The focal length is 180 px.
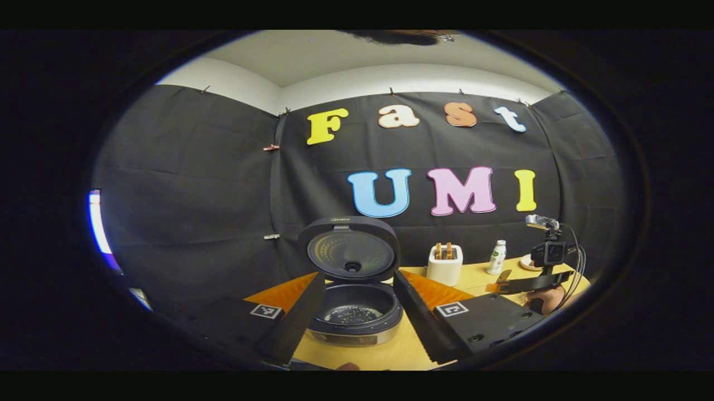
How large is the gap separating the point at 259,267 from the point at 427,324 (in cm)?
115.5

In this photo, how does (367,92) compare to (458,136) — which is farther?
(367,92)

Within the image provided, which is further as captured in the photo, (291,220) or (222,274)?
(291,220)

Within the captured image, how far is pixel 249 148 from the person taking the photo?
915 millimetres

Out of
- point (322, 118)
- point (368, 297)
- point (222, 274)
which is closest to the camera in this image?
point (368, 297)

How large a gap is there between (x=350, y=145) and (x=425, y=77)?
0.830 metres

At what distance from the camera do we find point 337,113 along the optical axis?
0.991 metres

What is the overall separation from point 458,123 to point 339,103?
755 millimetres

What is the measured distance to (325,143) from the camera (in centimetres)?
102.3

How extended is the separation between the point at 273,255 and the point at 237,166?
683 mm

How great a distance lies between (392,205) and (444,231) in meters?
0.322

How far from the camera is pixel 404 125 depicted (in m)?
0.887

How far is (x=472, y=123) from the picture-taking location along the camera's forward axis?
74.9 cm

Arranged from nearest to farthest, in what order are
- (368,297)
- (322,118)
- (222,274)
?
(368,297)
(222,274)
(322,118)

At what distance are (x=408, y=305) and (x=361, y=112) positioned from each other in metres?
1.123

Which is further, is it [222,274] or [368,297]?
[222,274]

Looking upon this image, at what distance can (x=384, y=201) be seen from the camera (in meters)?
0.927

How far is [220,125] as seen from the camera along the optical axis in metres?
0.694

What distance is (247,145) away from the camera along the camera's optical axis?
903 millimetres

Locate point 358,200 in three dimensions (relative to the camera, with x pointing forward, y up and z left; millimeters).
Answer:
(966, 16, -13)

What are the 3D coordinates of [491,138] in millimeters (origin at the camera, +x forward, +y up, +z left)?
(708, 407, -741)

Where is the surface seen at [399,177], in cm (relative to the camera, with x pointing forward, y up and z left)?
(90.0, 15.1, -22.5)

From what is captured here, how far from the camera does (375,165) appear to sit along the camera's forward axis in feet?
3.075
